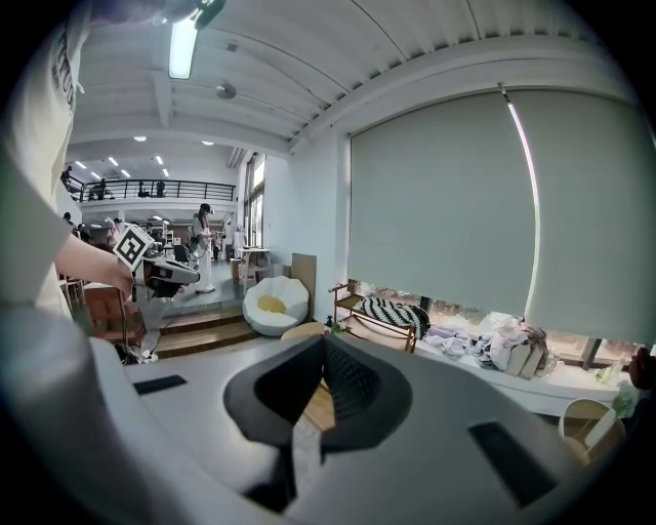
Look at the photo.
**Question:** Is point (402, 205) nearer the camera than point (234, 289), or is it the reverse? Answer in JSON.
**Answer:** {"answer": "point (402, 205)"}

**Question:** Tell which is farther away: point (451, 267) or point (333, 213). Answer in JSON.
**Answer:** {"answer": "point (333, 213)"}

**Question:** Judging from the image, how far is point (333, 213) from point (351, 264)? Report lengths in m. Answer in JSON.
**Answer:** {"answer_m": 0.62}

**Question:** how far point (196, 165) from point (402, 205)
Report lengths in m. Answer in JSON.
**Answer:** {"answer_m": 8.04}

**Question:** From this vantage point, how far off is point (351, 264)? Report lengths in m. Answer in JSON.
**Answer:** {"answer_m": 1.83}

